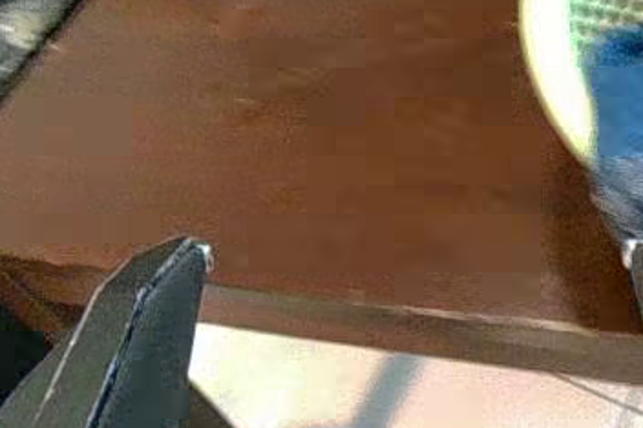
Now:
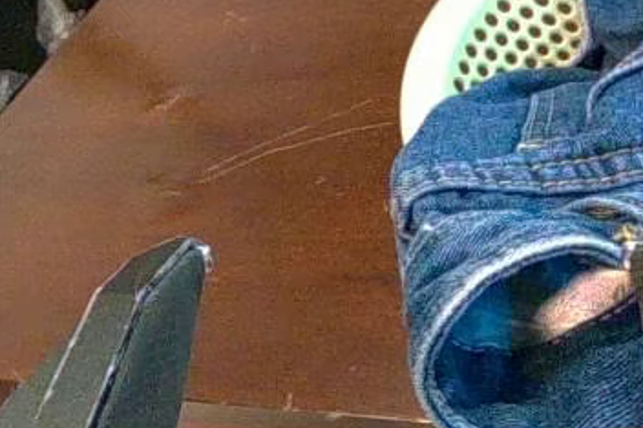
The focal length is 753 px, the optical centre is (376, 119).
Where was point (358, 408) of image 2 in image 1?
[421, 304]
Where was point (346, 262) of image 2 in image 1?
[410, 172]
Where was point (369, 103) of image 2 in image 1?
[440, 19]
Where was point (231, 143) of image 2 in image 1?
[296, 55]
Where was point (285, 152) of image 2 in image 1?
[350, 66]
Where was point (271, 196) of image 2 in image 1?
[336, 108]
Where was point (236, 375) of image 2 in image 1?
[306, 272]
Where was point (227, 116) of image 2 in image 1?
[292, 29]
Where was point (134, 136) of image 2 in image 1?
[200, 46]
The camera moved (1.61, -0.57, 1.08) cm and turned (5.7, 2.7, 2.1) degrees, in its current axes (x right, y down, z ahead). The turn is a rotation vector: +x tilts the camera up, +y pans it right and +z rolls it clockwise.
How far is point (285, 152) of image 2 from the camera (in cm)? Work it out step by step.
In image 1: (350, 66)
Lens distortion: small
Without the rotation = (350, 66) rotated by (-5.7, -2.7, -2.1) degrees = (314, 143)
Disparity in x = 314 - 285 = 29 px
Pixels from centre = 314 - 376 = -62 px
Depth = (focal length * move right - pixels from centre * move ahead) / disparity = (753 * 1.61 - (-62) * 1.08) / 29 = (1212.33 - (-66.96)) / 29 = 1279.29 / 29 = 44.1 cm
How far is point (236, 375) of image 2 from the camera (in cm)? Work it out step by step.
In image 1: (306, 272)
Lens distortion: small
Without the rotation = (306, 272) rotated by (-5.7, -2.7, -2.1) degrees = (275, 356)
Disparity in x = 275 - 236 = 39 px
Pixels from centre = 275 - 376 = -101 px
Depth = (focal length * move right - pixels from centre * move ahead) / disparity = (753 * 1.61 - (-101) * 1.08) / 39 = (1212.33 - (-109.08)) / 39 = 1321.41 / 39 = 33.9 cm
